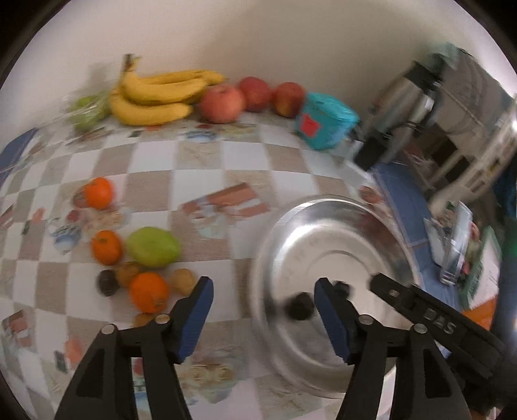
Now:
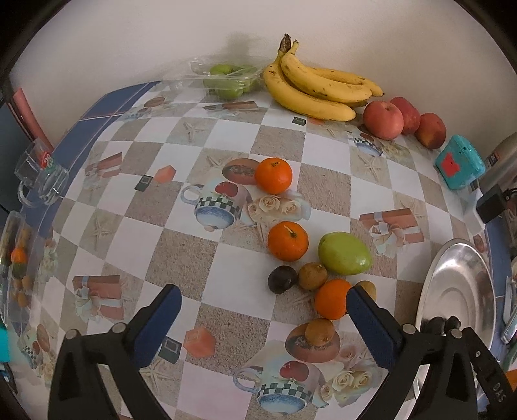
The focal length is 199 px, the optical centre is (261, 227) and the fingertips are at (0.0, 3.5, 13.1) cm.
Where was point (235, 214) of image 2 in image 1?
[78, 235]
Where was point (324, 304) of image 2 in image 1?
[136, 299]
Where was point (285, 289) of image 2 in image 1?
[114, 291]
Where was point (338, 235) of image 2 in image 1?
[140, 231]
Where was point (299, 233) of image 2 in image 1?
[108, 238]
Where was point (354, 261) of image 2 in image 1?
[154, 251]
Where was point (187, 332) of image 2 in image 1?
[65, 343]
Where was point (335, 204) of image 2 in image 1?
[155, 202]
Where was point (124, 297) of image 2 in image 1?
[28, 326]
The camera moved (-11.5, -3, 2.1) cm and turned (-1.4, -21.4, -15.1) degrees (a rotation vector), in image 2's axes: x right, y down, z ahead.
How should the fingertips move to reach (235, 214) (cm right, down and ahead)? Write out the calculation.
Match in image 1: (78, 235)
Lens distortion: too large to triangulate
Depth ≈ 21.0 cm
Right of the camera = (x − centre x) × depth / focal length = (235 − 261) × 21.0 / 199 = -2.7 cm
Down from the camera = (y − centre y) × depth / focal length = (214 − 227) × 21.0 / 199 = -1.4 cm
Offset = (right, down, depth) − fingertips = (-2.7, -1.4, 21.0) − (0.0, 3.5, 13.1) = (-2.7, -4.9, 7.9) cm
Between the fingers? no
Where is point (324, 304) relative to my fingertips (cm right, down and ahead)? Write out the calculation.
Match in image 1: (136, 299)
Lens distortion: too large to triangulate
Depth ≈ 14.9 cm
Right of the camera ≈ 5.2 cm
Down from the camera ≈ 6.3 cm
Offset = (right, down, depth) − fingertips = (5.2, 6.3, 14.9) − (0.0, 3.5, 13.1) = (5.2, 2.8, 1.8) cm
Between the fingers? no
